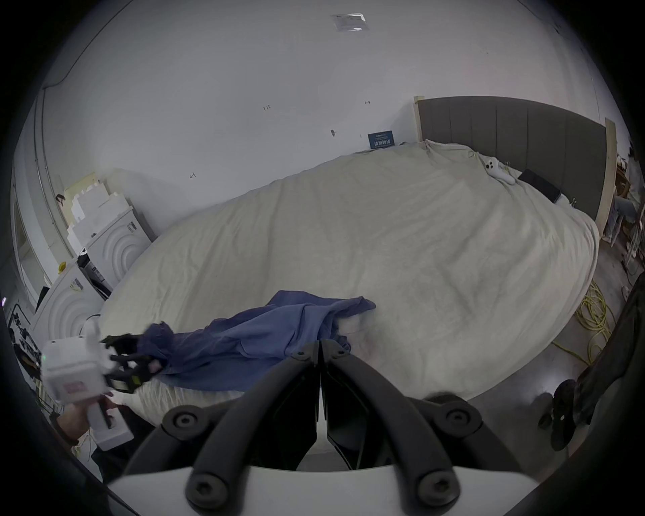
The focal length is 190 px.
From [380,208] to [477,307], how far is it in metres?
0.326

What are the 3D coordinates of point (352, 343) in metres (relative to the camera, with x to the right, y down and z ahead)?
(0.038, 0.108, 0.228)

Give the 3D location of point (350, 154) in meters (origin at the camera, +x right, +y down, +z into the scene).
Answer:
(0.173, -0.654, 1.085)

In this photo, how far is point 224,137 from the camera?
95.1cm

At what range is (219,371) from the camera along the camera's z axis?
8.43 inches

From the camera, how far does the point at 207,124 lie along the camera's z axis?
871 millimetres

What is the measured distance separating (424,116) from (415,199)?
35.69 inches

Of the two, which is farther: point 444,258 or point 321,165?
point 321,165

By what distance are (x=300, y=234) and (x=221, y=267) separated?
223 mm

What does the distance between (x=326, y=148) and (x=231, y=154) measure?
61.1 centimetres

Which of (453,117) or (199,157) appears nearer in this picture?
(453,117)

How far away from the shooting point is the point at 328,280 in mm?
323

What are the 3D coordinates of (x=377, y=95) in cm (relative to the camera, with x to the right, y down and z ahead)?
(34.8, -104.4, 90.0)

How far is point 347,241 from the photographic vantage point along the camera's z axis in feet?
1.279

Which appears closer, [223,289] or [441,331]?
[441,331]

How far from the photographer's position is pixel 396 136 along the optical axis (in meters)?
1.075

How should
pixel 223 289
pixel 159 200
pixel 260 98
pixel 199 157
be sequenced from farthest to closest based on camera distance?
1. pixel 159 200
2. pixel 199 157
3. pixel 260 98
4. pixel 223 289

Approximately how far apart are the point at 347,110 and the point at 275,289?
1.184m

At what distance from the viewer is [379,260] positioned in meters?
0.324

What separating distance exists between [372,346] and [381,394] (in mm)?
179

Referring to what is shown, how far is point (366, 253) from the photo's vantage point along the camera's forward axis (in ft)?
1.133

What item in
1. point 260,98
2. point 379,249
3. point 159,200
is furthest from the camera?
point 159,200

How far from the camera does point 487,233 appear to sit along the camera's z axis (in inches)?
11.26
